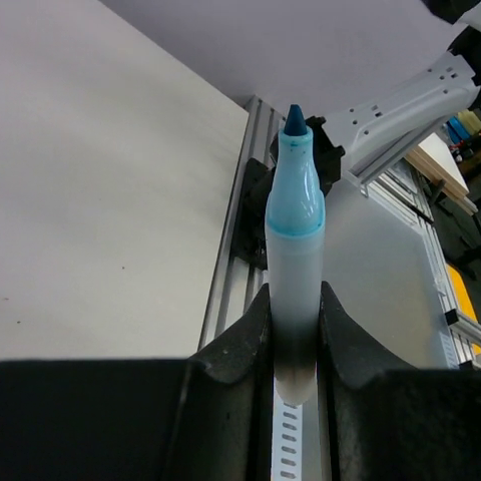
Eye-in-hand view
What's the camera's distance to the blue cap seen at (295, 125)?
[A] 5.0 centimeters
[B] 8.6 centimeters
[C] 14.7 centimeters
B
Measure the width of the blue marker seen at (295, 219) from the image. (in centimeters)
1.4 centimeters.
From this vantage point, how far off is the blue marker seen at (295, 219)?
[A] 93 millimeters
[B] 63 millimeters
A
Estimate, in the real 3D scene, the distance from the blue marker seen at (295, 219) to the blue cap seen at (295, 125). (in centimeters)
2.1 centimeters.
